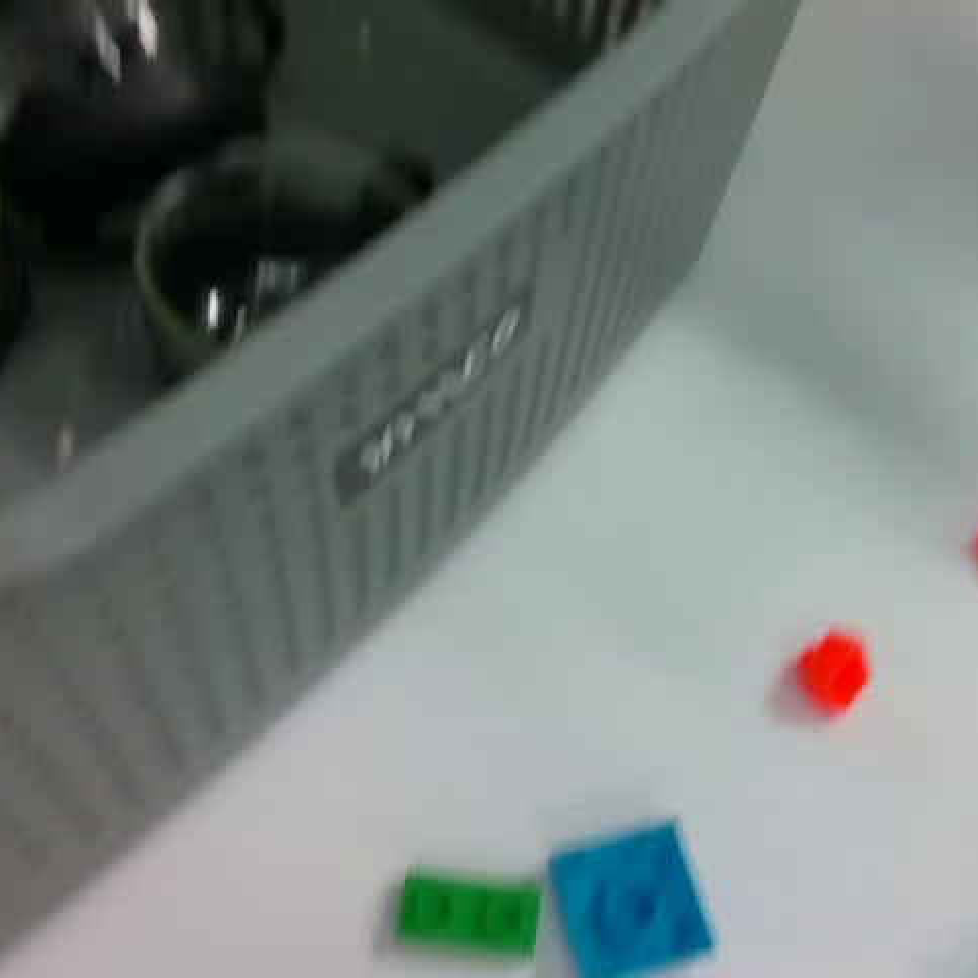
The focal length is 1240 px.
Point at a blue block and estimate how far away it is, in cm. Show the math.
Position in the image: (626, 891)
Edge pixels: (565, 922), (693, 887)
Apparent span = √((693 − 565)² + (922 − 887)²) = 133 px
Real span ≈ 3.1 cm
Depth = focal length × real span ÷ apparent span = 1240 × 3.1 ÷ 133 = 28.9 cm
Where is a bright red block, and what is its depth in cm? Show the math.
Position in the image: (834, 671)
Edge pixels: (812, 700), (859, 636)
Apparent span = √((859 − 812)² + (700 − 636)²) = 79 px
Real span ≈ 2.1 cm
Depth = focal length × real span ÷ apparent span = 1240 × 2.1 ÷ 79 = 33.0 cm
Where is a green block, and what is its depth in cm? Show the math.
Position in the image: (449, 911)
Edge pixels: (402, 907), (536, 922)
Apparent span = √((536 − 402)² + (922 − 907)²) = 135 px
Real span ≈ 3.0 cm
Depth = focal length × real span ÷ apparent span = 1240 × 3.0 ÷ 135 = 27.6 cm
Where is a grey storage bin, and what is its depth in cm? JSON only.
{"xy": [168, 555], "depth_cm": 19.4}
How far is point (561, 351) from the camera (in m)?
0.289
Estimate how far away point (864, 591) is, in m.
0.346
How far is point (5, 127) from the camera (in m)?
0.344
